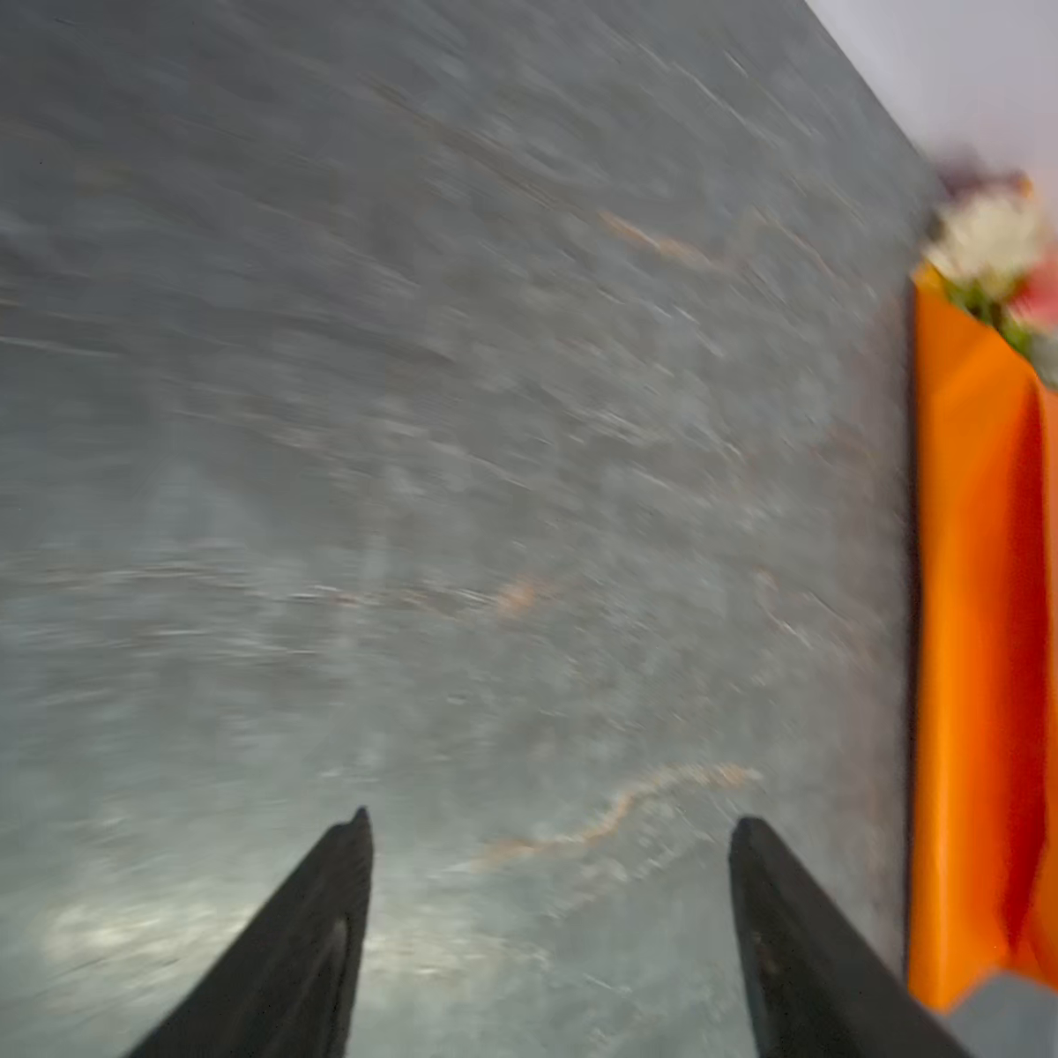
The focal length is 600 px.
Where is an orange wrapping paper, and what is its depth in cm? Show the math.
Position in the image: (1040, 468)
Endpoints: (1037, 982), (1044, 388)
Size in pixels = sqrt((1044 - 1037)**2 + (982 - 388)**2) = 594 px
Physical size ~ 36.7 cm
Depth = focal length * physical size / size in pixels = 600 * 36.7 / 594 = 37.1 cm
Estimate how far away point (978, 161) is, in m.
0.42
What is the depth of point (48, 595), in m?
0.17
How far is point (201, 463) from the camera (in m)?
0.20
